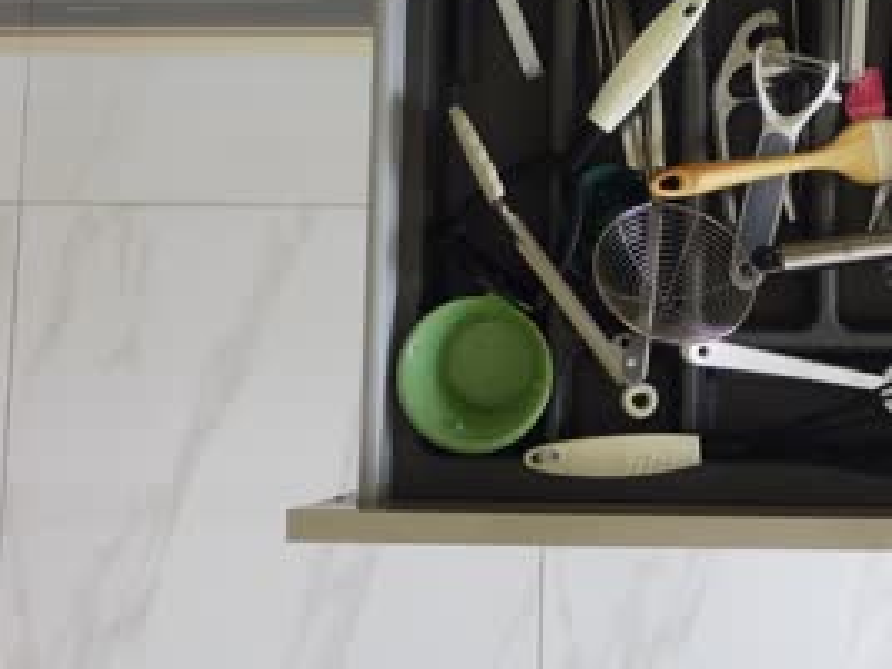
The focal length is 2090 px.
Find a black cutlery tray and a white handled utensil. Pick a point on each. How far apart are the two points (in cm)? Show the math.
Black cutlery tray: at (807, 304), depth ~ 144.2 cm
White handled utensil: at (550, 274), depth ~ 140.2 cm
Offset in the image plane ~ 17.5 cm
Depth offset = 144.2 - 140.2 = 4.0 cm
Straight-line distance = sqrt(offset in the image plane**2 + depth offset**2) = sqrt(17.5**2 + 4.0**2) = 18.0 cm
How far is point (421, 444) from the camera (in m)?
1.416
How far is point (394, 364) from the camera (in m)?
1.410
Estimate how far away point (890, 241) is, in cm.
139.9
